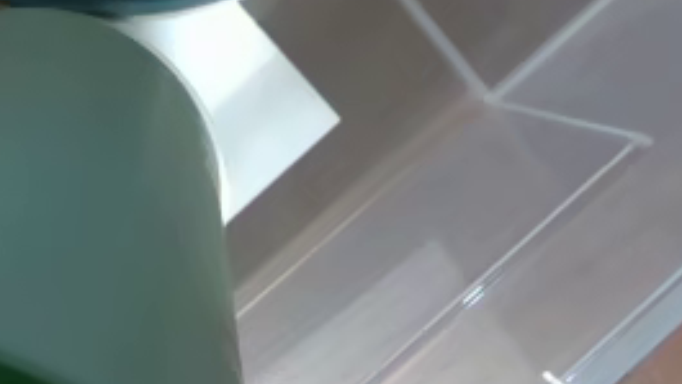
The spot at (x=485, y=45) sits 281 millimeters from the camera.
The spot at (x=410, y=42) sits 274 millimeters from the camera.
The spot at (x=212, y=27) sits 254 millimeters from the camera.
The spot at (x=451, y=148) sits 281 millimeters from the camera.
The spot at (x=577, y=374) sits 147 millimeters from the camera.
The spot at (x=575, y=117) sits 290 millimeters from the camera.
